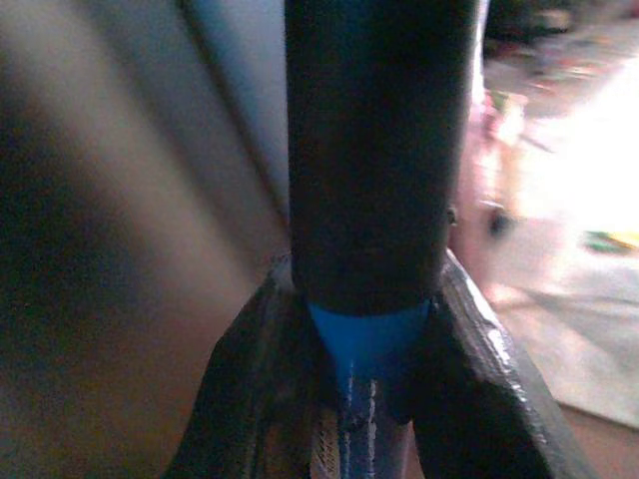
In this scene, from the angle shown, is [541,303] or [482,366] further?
[541,303]

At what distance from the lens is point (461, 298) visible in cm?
6.5

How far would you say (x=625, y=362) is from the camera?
0.834m

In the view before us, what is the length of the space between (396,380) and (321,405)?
0.60 inches

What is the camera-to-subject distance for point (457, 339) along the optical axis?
0.060m

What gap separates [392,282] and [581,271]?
1179 millimetres

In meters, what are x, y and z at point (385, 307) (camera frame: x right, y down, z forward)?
(0.010, 0.011, 0.061)

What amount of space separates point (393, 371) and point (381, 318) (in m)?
0.012

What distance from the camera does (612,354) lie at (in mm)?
852

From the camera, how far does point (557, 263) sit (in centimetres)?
107.1

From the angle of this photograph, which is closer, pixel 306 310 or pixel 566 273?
pixel 306 310

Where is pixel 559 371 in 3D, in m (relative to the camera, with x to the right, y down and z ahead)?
(0.519, 0.295, 0.860)

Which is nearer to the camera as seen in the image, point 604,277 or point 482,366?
point 482,366

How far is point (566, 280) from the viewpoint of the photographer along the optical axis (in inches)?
40.23

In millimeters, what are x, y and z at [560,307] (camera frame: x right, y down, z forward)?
(587, 177, 969)

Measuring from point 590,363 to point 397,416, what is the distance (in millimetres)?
993

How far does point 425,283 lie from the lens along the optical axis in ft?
0.204

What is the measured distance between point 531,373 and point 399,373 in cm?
2.0

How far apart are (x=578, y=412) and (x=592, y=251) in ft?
1.502

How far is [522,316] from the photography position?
0.983m

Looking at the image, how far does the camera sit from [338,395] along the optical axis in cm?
7.1
